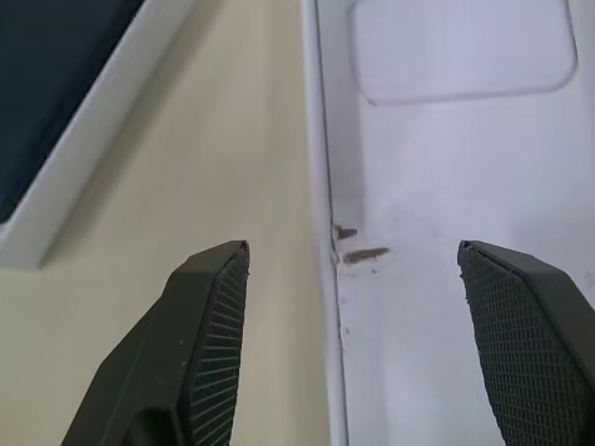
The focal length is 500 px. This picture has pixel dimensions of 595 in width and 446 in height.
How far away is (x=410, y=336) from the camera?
0.482ft

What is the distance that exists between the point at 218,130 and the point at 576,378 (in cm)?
13.4

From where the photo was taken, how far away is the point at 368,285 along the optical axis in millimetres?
153

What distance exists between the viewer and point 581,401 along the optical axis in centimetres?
6.0

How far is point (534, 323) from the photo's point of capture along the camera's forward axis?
0.071m

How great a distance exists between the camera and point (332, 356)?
0.476ft

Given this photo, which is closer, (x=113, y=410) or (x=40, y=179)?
(x=113, y=410)

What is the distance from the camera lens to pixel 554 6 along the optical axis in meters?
0.161

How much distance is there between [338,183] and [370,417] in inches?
2.82

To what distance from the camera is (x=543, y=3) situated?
0.532ft

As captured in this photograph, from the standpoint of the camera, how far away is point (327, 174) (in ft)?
0.528

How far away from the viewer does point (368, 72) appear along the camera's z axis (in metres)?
0.165

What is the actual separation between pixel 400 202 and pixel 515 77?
57 mm

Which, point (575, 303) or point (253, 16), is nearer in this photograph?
point (575, 303)

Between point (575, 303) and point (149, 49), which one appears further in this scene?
point (149, 49)

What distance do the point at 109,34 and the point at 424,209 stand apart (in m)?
0.113

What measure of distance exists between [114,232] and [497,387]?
0.129 meters

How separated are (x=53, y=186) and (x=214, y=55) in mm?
69

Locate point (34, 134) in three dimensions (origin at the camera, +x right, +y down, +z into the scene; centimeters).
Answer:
(-7.9, -2.7, 15.0)

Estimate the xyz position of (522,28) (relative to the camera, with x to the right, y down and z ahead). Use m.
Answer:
(0.075, -0.065, 0.161)

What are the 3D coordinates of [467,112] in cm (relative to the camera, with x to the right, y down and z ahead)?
(5.6, -3.6, 15.9)
